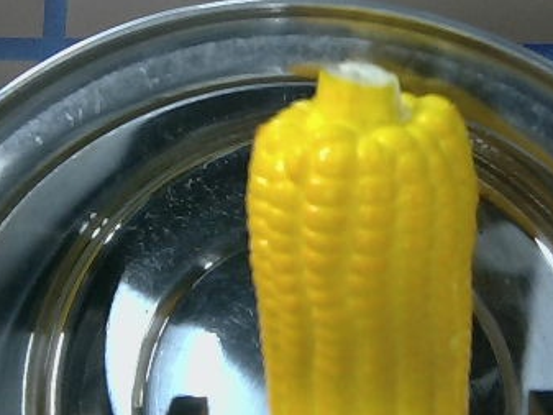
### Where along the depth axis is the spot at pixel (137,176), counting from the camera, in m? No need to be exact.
0.24 m

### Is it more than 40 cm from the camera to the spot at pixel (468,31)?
nope

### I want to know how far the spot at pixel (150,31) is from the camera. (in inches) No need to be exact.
7 in

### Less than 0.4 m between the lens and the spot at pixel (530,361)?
yep

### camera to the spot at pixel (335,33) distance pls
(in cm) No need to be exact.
18 cm

